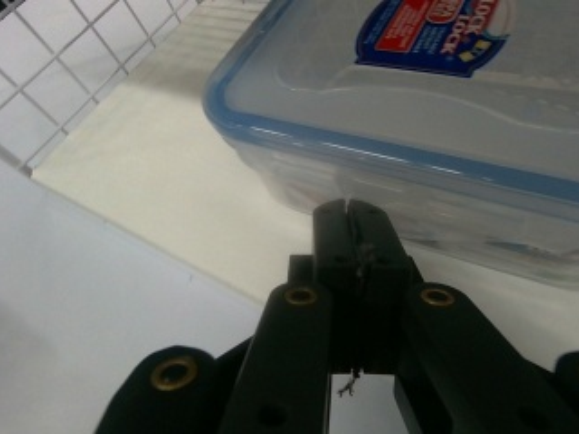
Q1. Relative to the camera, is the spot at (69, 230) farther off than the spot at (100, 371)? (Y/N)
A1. Y

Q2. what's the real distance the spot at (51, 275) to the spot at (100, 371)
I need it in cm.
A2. 5.9 centimetres

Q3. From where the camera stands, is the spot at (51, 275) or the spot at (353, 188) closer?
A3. the spot at (353, 188)

